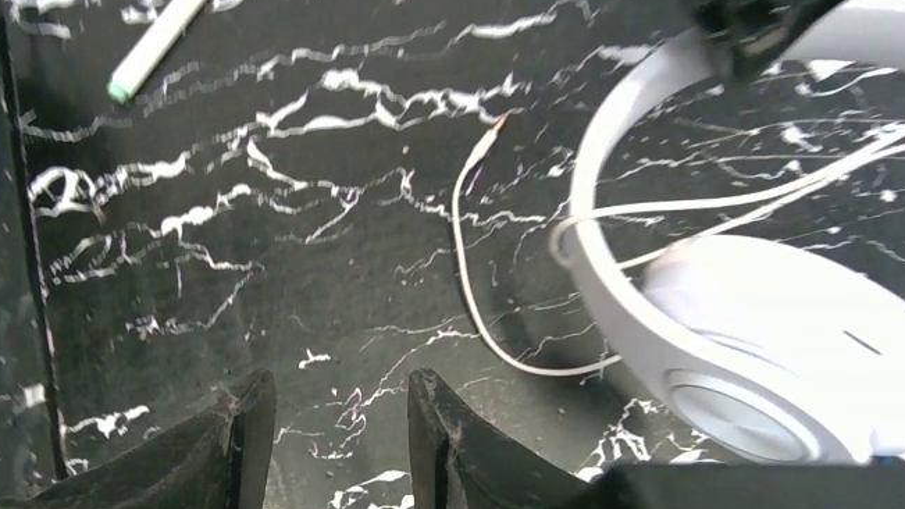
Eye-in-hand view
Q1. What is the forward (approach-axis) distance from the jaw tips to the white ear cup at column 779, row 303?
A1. 28 mm.

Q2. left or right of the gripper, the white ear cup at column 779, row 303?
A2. Right.

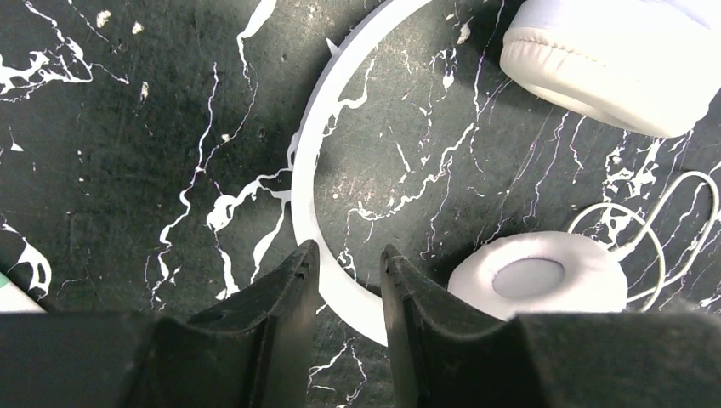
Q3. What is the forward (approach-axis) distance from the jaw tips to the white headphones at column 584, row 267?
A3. 15 mm.

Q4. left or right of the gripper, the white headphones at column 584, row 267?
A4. Right.

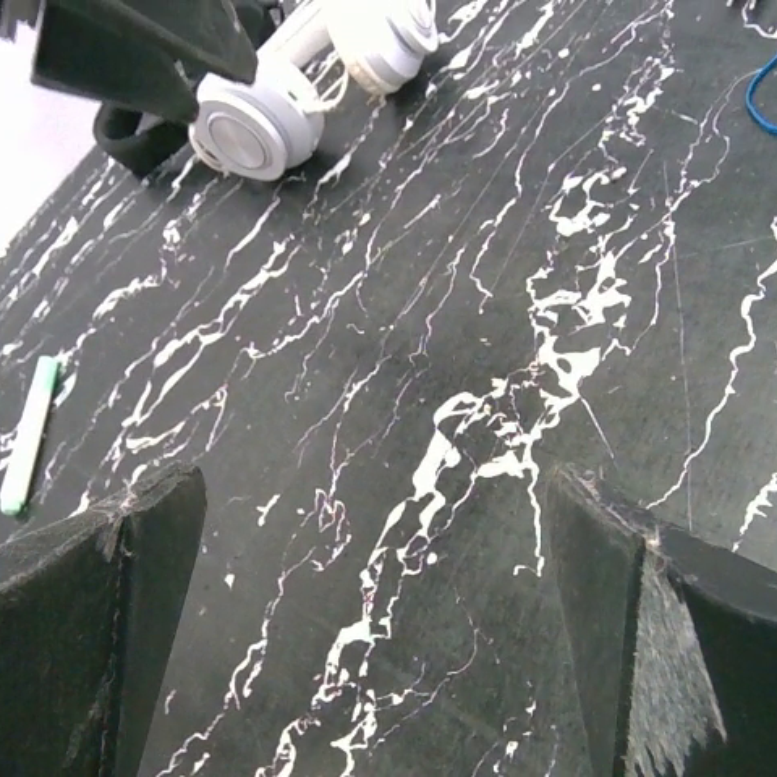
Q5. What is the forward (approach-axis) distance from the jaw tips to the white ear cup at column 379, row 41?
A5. 355 mm.

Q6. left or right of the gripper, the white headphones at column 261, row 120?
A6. Left.

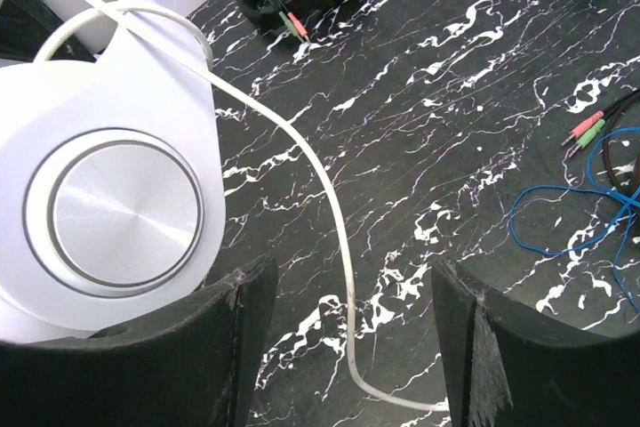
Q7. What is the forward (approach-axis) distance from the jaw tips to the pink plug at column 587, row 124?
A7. 205 mm.

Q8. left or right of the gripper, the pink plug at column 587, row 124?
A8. Right.

